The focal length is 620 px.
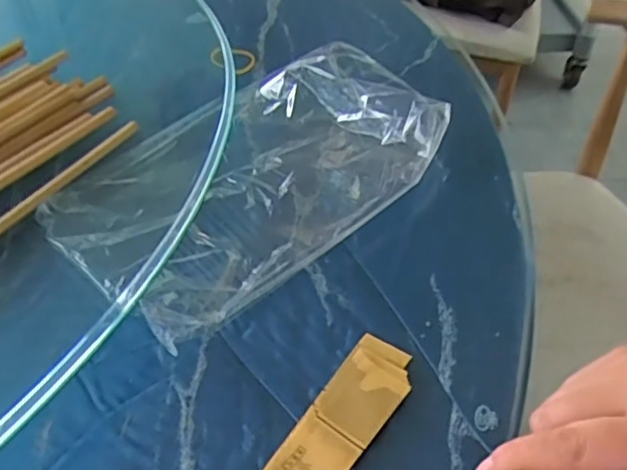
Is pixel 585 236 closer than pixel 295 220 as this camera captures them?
No

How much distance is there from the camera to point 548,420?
0.256 metres

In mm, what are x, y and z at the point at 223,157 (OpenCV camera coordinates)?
(-69, -60, 476)

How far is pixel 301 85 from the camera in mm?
498

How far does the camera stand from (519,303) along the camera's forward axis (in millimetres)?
384

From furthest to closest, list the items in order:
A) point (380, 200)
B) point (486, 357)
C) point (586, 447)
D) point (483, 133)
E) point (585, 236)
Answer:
point (585, 236)
point (483, 133)
point (380, 200)
point (486, 357)
point (586, 447)

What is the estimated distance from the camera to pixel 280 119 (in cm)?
50.5

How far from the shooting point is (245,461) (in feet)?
1.041

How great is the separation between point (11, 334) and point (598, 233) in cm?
77.4

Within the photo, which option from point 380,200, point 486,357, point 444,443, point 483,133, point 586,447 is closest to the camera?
point 586,447

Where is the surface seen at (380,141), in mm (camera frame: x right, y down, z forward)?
(50, -71, 467)

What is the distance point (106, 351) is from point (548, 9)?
1.822 metres

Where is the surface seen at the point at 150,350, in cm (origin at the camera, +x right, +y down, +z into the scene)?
(-9.6, 6.8, 36.4)

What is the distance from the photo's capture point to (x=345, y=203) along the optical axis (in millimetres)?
451

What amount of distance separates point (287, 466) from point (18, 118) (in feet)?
1.078

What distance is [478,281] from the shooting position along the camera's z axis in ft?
1.315

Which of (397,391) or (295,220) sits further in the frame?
(295,220)

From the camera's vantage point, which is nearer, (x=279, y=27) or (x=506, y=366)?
(x=506, y=366)

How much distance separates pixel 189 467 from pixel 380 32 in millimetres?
498

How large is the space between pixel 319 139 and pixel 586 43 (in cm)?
164.8

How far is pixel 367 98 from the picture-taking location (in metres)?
0.475

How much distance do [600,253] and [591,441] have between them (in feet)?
2.187

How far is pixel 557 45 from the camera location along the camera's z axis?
183.6 cm
